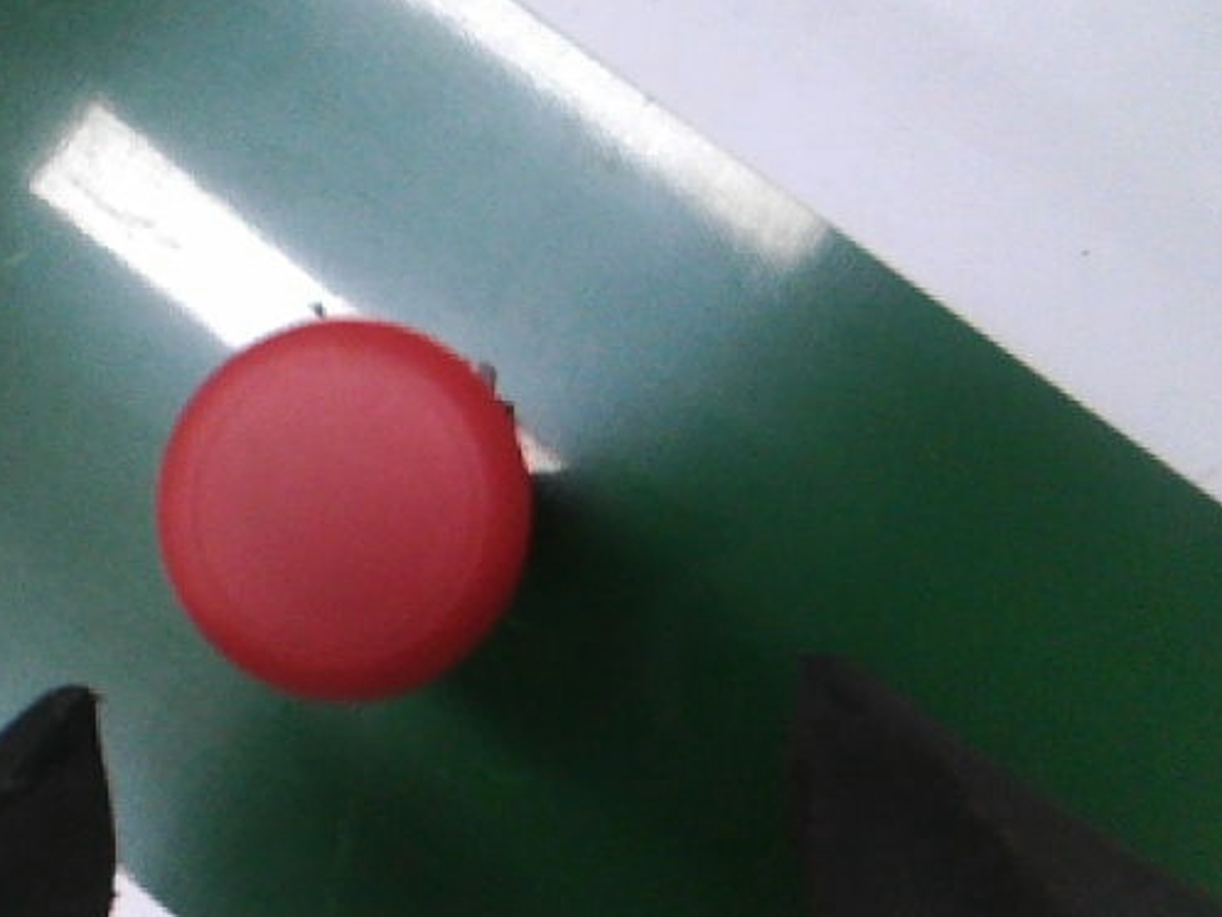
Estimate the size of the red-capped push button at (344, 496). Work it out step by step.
Actual size ≈ 3.5 cm
Edge pixels: (344, 320), (344, 696)
Size in the image = 696 - 320 = 376 px
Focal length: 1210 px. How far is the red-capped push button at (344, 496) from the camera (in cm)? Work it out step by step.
Distance = focal length * actual size / size in the image = 1210 * 3.5 / 376 = 11.3 cm
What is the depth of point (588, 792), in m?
0.188
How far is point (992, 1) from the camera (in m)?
0.260
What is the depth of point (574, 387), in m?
0.192
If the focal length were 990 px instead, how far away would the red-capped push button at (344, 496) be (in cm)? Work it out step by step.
Distance = focal length * actual size / size in the image = 990 * 3.5 / 376 = 9.2 cm
